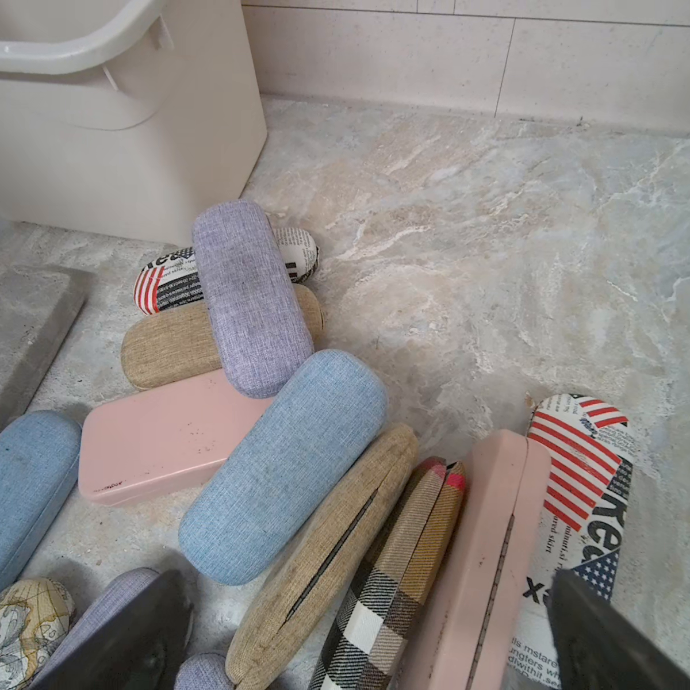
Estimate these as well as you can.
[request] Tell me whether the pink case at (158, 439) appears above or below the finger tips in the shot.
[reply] Above
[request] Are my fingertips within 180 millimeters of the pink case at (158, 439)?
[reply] No
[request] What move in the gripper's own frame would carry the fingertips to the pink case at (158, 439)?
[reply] Left: 146 millimeters; down: 79 millimeters; forward: 161 millimeters
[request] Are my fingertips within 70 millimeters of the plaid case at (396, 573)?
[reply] No
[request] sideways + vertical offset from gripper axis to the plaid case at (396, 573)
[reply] Right: 17 millimeters; down: 89 millimeters
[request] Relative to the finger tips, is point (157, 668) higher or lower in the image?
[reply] Lower
